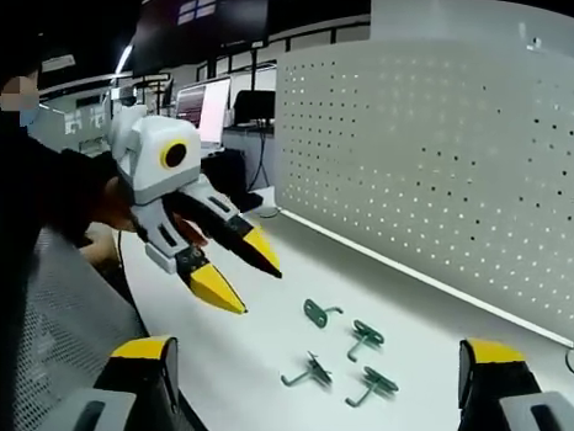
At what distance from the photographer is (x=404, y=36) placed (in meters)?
2.03

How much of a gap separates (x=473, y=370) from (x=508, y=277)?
0.31 m

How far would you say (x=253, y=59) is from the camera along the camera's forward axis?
185.38 inches

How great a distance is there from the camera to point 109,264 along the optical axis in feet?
2.00

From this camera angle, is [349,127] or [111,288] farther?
[349,127]

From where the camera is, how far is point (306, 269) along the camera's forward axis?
41.5cm

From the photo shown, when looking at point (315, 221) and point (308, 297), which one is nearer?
point (308, 297)

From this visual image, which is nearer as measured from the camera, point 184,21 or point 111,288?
point 111,288

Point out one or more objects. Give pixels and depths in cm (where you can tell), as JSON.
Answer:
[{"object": "upright white pegboard", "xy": [472, 176], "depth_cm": 27.6}, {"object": "dark monitor", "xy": [214, 4]}]

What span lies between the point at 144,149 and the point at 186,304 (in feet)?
0.77

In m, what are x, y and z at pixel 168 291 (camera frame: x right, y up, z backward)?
(-0.183, -0.113, -0.356)

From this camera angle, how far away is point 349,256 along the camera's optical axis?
1.460 ft

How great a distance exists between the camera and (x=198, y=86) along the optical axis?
0.82 m

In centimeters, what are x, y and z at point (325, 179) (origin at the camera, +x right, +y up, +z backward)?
(7.3, 6.9, -48.6)

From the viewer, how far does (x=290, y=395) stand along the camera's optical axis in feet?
0.69

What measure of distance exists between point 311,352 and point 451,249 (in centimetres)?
24.8

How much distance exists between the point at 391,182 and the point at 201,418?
15.69 inches

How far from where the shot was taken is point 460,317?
0.942ft
